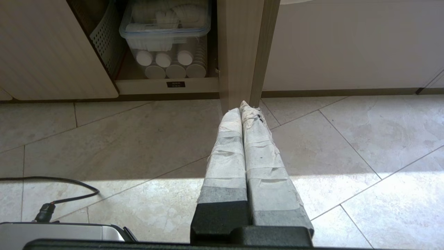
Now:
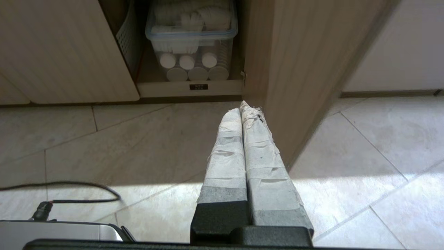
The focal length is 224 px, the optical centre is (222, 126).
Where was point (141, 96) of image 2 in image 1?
[119, 94]
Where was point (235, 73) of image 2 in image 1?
[212, 70]
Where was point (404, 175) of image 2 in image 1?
[378, 173]
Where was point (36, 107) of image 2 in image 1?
[20, 103]
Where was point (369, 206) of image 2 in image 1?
[339, 204]
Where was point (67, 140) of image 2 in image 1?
[47, 136]
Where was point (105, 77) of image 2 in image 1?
[83, 74]
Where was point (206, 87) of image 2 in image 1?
[183, 85]
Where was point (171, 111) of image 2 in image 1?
[150, 108]
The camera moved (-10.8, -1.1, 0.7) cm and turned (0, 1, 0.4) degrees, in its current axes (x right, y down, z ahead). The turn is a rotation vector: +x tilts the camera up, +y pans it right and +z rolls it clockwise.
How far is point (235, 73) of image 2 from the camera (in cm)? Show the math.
Match in image 1: (212, 70)
Lens distortion: small
With the camera's turn undone = (212, 70) rotated by (0, -1, -0.4) degrees = (208, 70)
Parallax in x = 208 − 235 = -27 px
Pixels from centre = 208 − 222 = -14 px
Depth = (focal length × move right − pixels from centre × move ahead) / parallax = (224 × (-10.8) − (-14) × 0.7) / (-27) = (-2419.2 − (-9.8)) / (-27) = -2409.4 / (-27) = 89.2 cm
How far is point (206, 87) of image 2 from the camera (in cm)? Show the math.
Match in image 1: (183, 85)
Lens distortion: small
With the camera's turn undone = (183, 85) rotated by (0, -1, -0.4) degrees = (179, 85)
Parallax in x = 179 − 206 = -27 px
Pixels from centre = 179 − 222 = -43 px
Depth = (focal length × move right − pixels from centre × move ahead) / parallax = (224 × (-10.8) − (-43) × 0.7) / (-27) = (-2419.2 − (-30.1)) / (-27) = -2389.1 / (-27) = 88.5 cm
